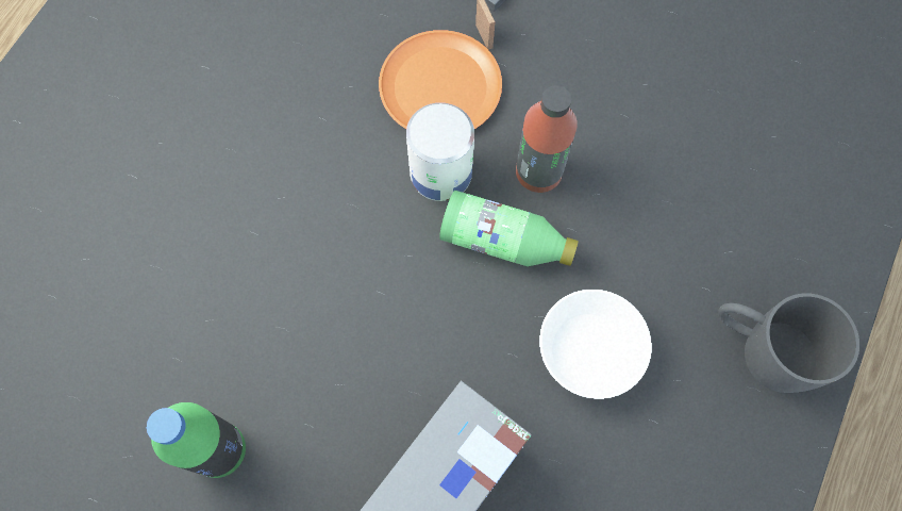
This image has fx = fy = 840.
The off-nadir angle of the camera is 19°.
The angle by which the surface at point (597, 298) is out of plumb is 22°.
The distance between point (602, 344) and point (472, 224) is 19.7 cm.
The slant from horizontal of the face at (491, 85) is 26°.
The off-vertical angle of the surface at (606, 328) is 89°.
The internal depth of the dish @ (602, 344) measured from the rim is 3.7 cm.
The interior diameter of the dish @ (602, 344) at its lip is 11.5 cm.
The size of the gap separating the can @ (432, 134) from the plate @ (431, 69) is 0.5 cm.
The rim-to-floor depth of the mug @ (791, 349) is 8.4 cm.
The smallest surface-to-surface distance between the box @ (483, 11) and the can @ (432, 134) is 14.5 cm.
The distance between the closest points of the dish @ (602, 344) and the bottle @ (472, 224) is 3.5 cm.
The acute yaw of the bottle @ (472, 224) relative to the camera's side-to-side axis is 18°.
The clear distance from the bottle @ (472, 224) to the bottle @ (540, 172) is 4.2 cm.
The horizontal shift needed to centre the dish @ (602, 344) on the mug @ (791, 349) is 21.4 cm.
